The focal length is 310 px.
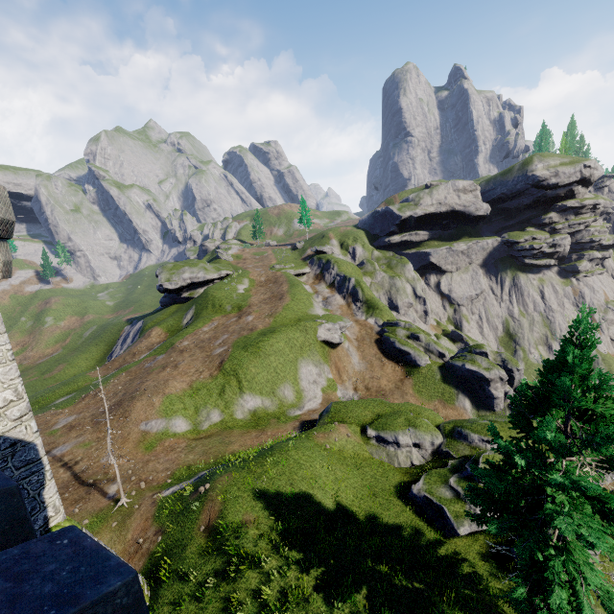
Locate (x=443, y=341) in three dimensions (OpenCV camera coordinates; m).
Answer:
(24.02, 5.98, 53.94)

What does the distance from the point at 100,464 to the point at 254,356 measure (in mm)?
15230

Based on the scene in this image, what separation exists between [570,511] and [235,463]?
16717 mm

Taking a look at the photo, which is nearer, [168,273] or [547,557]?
[547,557]

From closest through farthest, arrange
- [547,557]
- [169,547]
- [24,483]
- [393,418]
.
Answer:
[547,557]
[24,483]
[169,547]
[393,418]

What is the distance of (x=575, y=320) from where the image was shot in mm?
8641

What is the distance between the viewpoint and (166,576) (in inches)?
567

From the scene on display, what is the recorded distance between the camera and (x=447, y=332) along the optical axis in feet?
188

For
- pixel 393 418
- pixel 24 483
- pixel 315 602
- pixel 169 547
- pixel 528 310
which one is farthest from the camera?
pixel 528 310

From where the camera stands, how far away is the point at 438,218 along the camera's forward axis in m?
66.6

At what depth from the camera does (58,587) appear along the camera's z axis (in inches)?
112

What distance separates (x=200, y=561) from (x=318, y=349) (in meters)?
23.3

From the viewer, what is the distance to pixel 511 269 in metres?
64.9

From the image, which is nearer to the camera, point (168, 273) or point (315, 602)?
point (315, 602)

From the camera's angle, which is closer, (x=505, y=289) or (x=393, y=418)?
(x=393, y=418)

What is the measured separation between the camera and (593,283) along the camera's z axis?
64500 mm

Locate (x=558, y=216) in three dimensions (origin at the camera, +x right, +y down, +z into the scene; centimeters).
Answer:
(5201, -1872, 6341)

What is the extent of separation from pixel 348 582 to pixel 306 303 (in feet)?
112

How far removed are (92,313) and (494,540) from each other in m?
88.5

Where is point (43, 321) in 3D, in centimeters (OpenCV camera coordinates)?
(-6166, 348, 7188)

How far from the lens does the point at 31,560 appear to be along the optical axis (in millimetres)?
3127

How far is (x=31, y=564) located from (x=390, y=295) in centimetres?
5770

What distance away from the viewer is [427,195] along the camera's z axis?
218 ft
